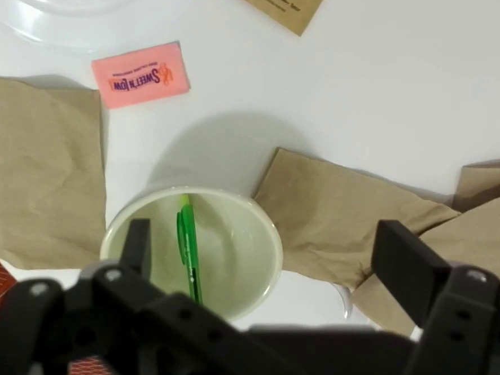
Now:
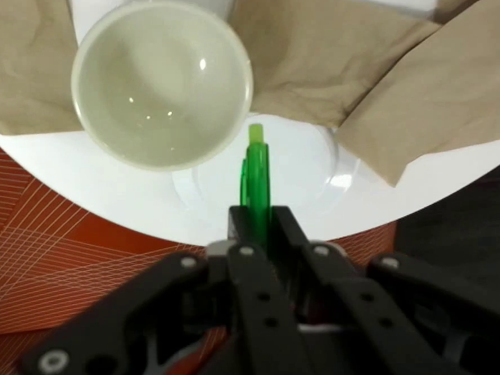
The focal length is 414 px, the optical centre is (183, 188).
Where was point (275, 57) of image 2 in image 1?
[299, 220]
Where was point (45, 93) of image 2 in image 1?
[66, 232]
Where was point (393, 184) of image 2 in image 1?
hidden
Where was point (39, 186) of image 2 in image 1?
hidden
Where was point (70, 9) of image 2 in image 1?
[104, 162]
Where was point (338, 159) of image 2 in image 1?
[351, 315]
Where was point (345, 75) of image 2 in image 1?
[365, 242]
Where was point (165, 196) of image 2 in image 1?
hidden
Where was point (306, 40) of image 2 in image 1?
[331, 210]
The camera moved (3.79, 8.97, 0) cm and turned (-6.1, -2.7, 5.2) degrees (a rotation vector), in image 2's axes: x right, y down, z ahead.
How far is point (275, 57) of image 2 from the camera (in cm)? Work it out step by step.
Same point in image 1: (299, 220)
Lens distortion: small
With the camera's turn undone = (299, 220) rotated by (6.1, 2.7, -5.2) degrees = (321, 164)
Disparity in y = 164 - 57 = 107 px
Pixels from centre = 164 - 188 = -24 px
Depth = (focal length · move down - pixels from centre · move ahead) / disparity = (414 · 8.97 - (-24) · 0) / 107 = (3713.58 - 0) / 107 = 3713.58 / 107 = 34.7 cm
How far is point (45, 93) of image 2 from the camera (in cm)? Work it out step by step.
Same point in image 1: (66, 232)
Lens distortion: small
With the camera's turn undone = (66, 232) rotated by (6.1, 2.7, -5.2) degrees = (90, 197)
Disparity in y = 197 - 93 = 104 px
Pixels from centre = 197 - 188 = 9 px
Depth = (focal length · move down - pixels from centre · move ahead) / disparity = (414 · 8.97 - 9 · 0) / 104 = (3713.58 - 0) / 104 = 3713.58 / 104 = 35.7 cm
